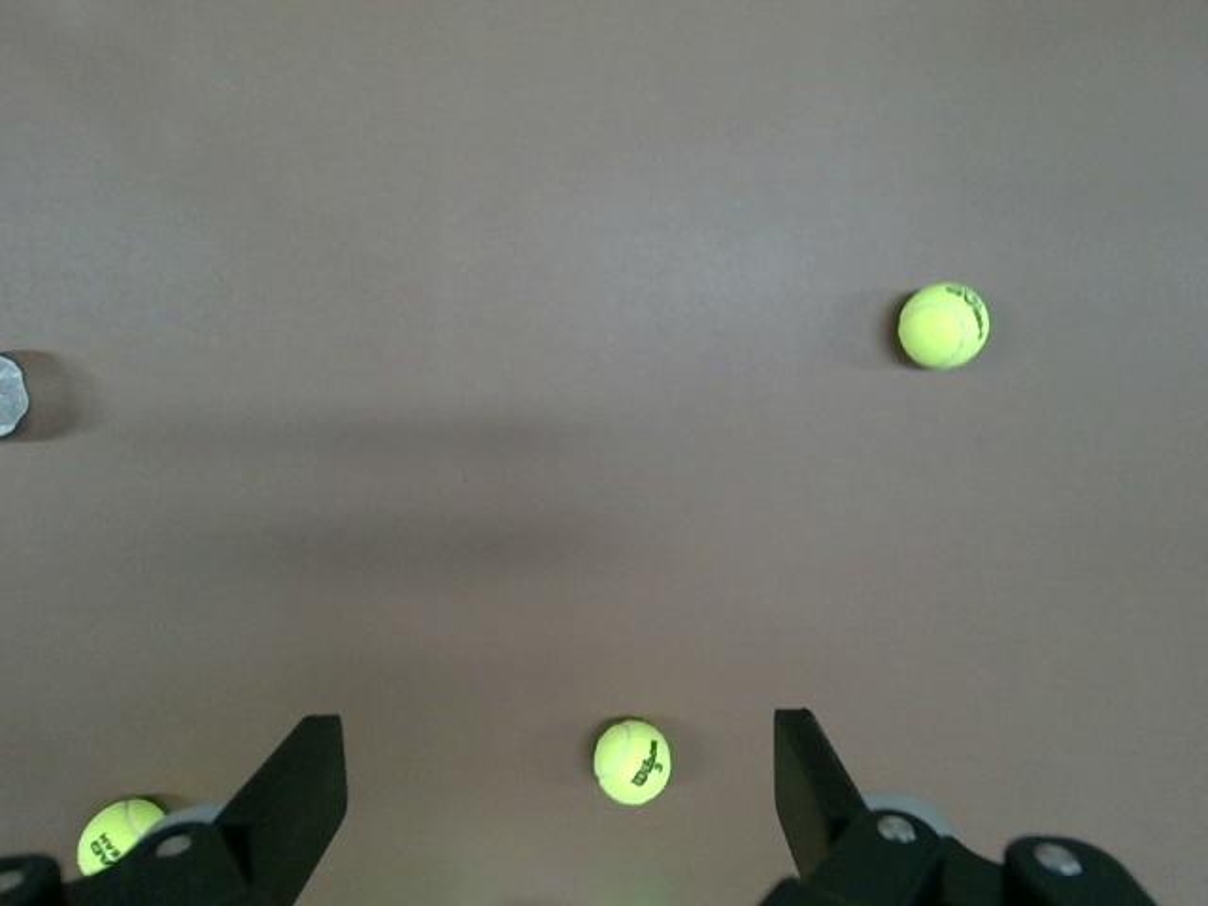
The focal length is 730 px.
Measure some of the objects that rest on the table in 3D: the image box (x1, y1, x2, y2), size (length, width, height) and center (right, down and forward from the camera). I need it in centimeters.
yellow tennis ball: [898, 283, 991, 370], [6.3, 5.9, 5.8], [26.8, -10.2, 58.3] cm
yellow tennis ball: [593, 719, 672, 806], [6.4, 6.0, 6.2], [2.5, 26.5, 64.2] cm

